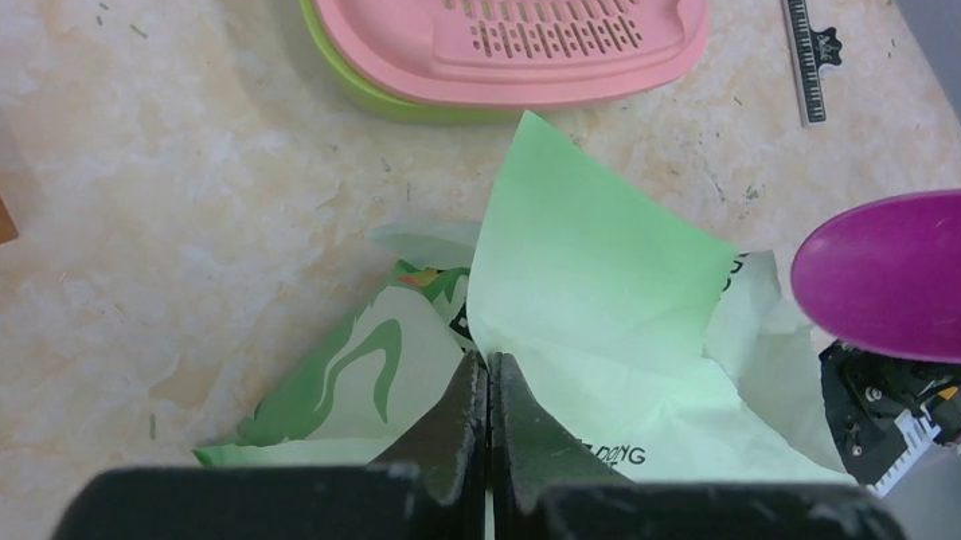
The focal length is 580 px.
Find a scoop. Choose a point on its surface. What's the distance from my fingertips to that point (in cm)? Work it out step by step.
Where the fingertips would meet: at (491, 368), depth ≈ 14.9 cm
Scoop: at (924, 272), depth ≈ 20.0 cm
Forward = object depth - fingertip depth = 20.0 - 14.9 = 5.1 cm
Right of the fingertips ≈ 15.0 cm
Down from the fingertips ≈ -2.7 cm
Total distance = √(forward² + right² + down²) = √(5.1² + 15.0² + (-2.7)²) = 16.1 cm
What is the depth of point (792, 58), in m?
0.56
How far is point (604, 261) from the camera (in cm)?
16.9
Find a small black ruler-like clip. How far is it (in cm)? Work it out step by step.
Location: (816, 45)
Opposite edges: (792, 54), (841, 46)
Size in pixels = √((841 - 792)² + (54 - 46)²) = 50 px
Real size ≈ 4.7 cm
Distance from the camera = focal length · real size / size in pixels = 580 · 4.7 / 50 = 54.5 cm
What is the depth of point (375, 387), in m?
0.34
